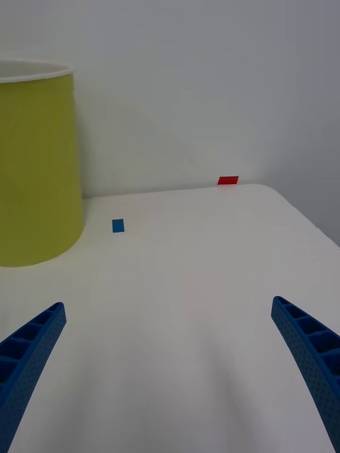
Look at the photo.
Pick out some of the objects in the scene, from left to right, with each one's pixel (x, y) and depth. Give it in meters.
1. yellow-green cylindrical container: [41, 213]; 0.342 m
2. blue square: [117, 225]; 0.460 m
3. red square: [222, 180]; 0.581 m

